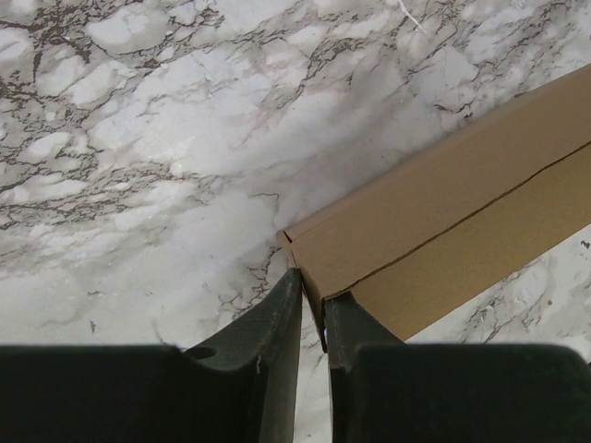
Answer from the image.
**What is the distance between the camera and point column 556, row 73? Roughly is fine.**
approx. 27cm

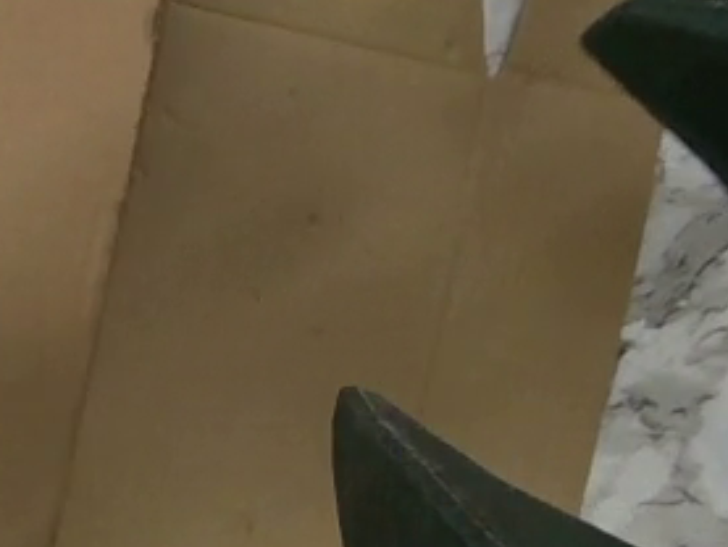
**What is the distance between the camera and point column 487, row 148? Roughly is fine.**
approx. 32cm

